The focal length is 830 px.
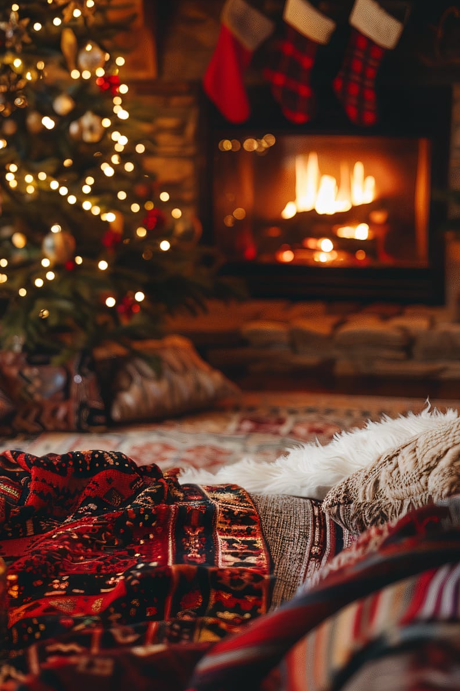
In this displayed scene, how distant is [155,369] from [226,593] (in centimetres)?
177

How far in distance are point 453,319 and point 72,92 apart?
1.90 m

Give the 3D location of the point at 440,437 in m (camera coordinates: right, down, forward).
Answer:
(0.33, 0.14, 1.31)

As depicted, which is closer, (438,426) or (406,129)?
(438,426)

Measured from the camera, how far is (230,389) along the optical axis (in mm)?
3142

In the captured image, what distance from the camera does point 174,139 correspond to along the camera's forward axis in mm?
3785

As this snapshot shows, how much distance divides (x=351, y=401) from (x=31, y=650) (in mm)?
2308

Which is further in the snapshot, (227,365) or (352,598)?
(227,365)

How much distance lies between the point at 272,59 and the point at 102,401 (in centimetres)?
165

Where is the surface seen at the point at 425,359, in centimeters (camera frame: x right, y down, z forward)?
(84, 6, 361)

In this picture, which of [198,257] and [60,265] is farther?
[198,257]

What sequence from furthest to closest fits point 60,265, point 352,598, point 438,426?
point 60,265 > point 438,426 > point 352,598

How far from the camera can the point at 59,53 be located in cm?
274

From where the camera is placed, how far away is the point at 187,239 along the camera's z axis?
3.63 m

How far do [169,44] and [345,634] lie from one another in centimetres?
326

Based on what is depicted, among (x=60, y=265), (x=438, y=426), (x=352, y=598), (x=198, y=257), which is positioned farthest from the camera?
(x=198, y=257)

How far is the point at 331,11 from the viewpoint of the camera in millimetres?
3423

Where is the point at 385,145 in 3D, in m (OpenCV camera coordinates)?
(0.71, -0.92, 3.81)

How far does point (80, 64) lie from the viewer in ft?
9.03

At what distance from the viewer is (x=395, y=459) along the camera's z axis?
4.42 feet

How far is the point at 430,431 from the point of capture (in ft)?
4.45

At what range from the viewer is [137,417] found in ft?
9.61

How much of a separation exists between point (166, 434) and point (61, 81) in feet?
4.45
